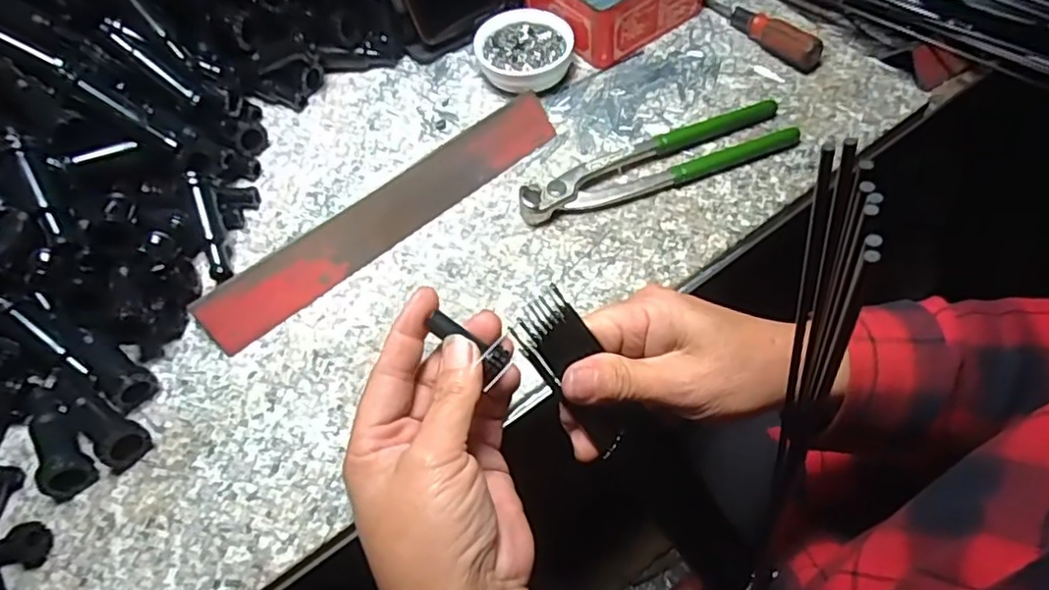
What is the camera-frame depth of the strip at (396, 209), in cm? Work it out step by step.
Opposite edges: (205, 333), (542, 105)
Real size across the view ≈ 26.1 cm
Size in the image = √((542 − 205)² + (333 − 105)²) = 407 px
Focal length ≈ 630 px
Depth = focal length × real size ÷ size in the image = 630 × 26.1 ÷ 407 = 40.4 cm
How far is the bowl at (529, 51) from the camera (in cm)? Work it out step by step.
Opposite edges: (472, 51), (573, 51)
Real size across the view ≈ 7.6 cm
Size in the image = 573 − 472 = 101 px
Depth = focal length × real size ÷ size in the image = 630 × 7.6 ÷ 101 = 47.4 cm
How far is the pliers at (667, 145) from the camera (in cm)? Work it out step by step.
Opposite edges: (524, 221), (797, 129)
Real size across the view ≈ 19.5 cm
Size in the image = √((797 − 524)² + (221 − 129)²) = 288 px
Depth = focal length × real size ÷ size in the image = 630 × 19.5 ÷ 288 = 42.7 cm
